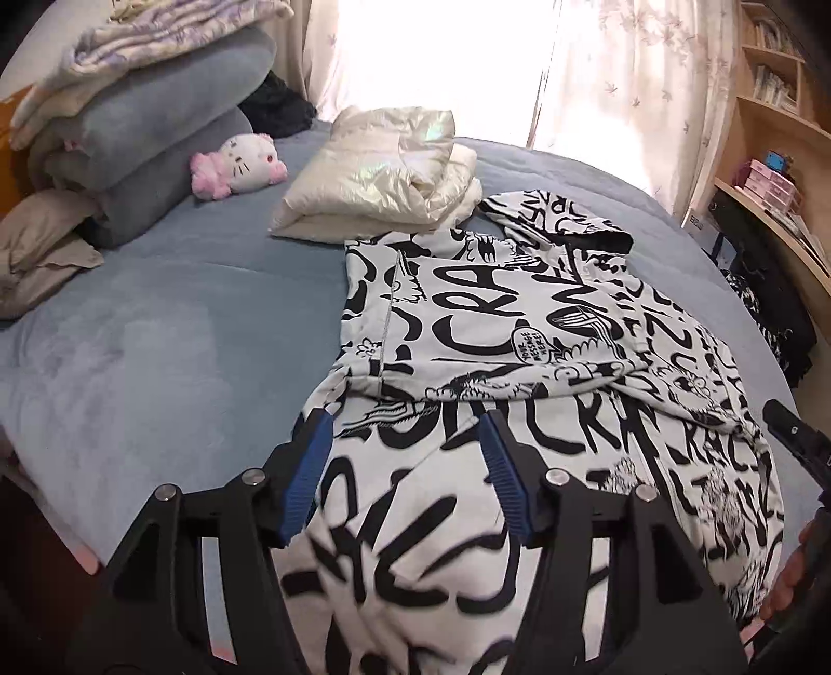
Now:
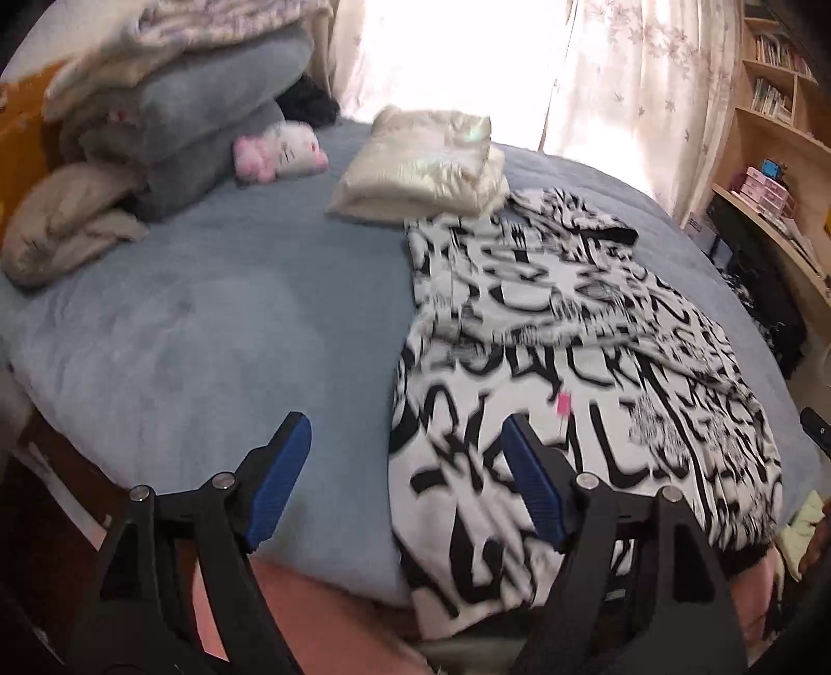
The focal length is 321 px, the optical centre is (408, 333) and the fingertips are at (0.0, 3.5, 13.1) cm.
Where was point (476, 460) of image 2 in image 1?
[365, 565]
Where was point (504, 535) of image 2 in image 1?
[386, 652]
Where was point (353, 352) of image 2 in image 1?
[257, 411]
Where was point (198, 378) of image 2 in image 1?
[112, 434]
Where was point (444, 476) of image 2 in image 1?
[321, 582]
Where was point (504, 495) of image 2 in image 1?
[392, 609]
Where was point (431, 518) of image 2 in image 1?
[305, 621]
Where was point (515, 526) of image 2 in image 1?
[403, 641]
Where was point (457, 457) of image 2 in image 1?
[342, 559]
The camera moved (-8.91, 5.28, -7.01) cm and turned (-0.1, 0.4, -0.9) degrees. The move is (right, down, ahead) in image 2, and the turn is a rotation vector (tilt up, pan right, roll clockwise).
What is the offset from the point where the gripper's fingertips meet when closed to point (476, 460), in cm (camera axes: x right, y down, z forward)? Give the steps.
In image 1: (365, 565)
Lens distortion: too large to triangulate
Depth ≈ 25.0 cm
Right of the camera ≈ 5.6 cm
Down from the camera ≈ 10.7 cm
From the fingertips = (right, down, depth) − fingertips = (5.6, 10.7, 25.0) − (0.0, 3.5, 13.1) = (5.6, 7.2, 11.9) cm
Is that point where the fingertips would close? no
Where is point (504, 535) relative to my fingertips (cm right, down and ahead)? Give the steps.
In image 1: (386, 652)
Lens distortion: too large to triangulate
Depth ≈ 19.9 cm
Right of the camera ≈ 7.2 cm
Down from the camera ≈ 15.3 cm
From the fingertips = (right, down, depth) − fingertips = (7.2, 15.3, 19.9) − (0.0, 3.5, 13.1) = (7.2, 11.8, 6.8) cm
Is that point where the fingertips would close? no
